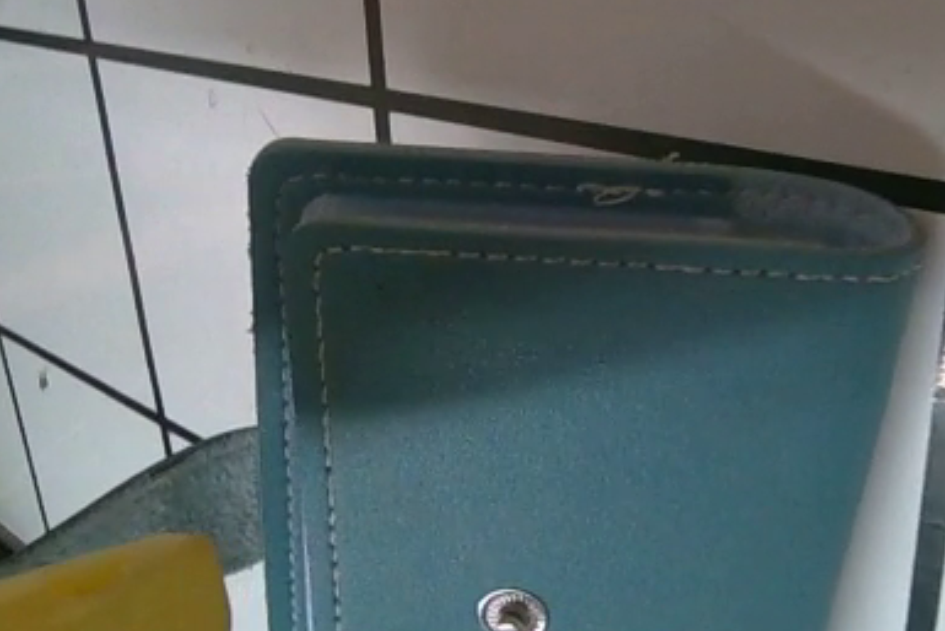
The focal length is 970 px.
Is the robot hand farther right than the metal snap stud?
Answer:
yep
in the picture, is the metal snap stud down or up relative to the card holder at (602, 460)?
Answer:
down
Does a 40 mm forward stroke of the gripper leave the fingertips short of the metal snap stud?
Answer:
nope
